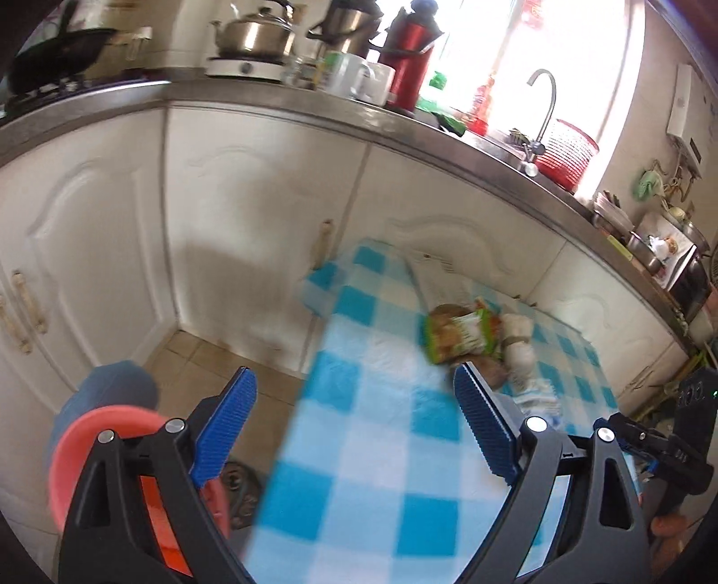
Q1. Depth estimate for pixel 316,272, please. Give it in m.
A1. 0.523 m or so.

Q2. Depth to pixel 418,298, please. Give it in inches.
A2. 14.9 in.

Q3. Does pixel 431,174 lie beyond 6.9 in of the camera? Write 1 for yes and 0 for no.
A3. 1

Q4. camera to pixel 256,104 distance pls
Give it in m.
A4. I'd estimate 0.339 m.

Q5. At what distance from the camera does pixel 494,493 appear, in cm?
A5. That's 18.0 cm.

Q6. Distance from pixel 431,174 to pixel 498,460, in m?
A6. 0.406 m

